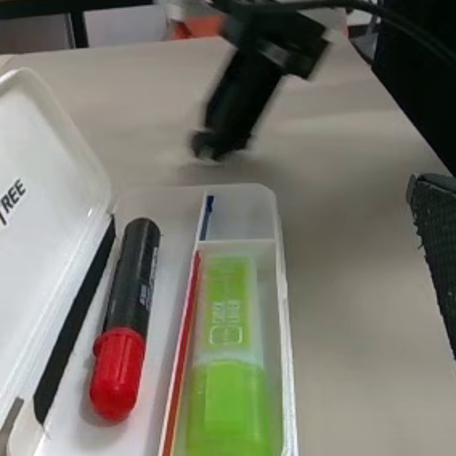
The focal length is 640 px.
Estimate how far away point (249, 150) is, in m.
0.43
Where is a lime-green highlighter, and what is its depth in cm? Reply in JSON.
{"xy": [230, 366], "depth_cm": 21.7}
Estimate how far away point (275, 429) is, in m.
0.20
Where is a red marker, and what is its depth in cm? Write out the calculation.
Location: (121, 318)
Endpoints: (104, 317), (149, 323)
Apparent span = sqrt((149 - 104)^2 + (323 - 317)^2) = 45 px
Real span ≈ 1.8 cm
Depth = focal length * real span / apparent span = 640 * 1.8 / 45 = 25.6 cm
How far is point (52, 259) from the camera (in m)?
0.28
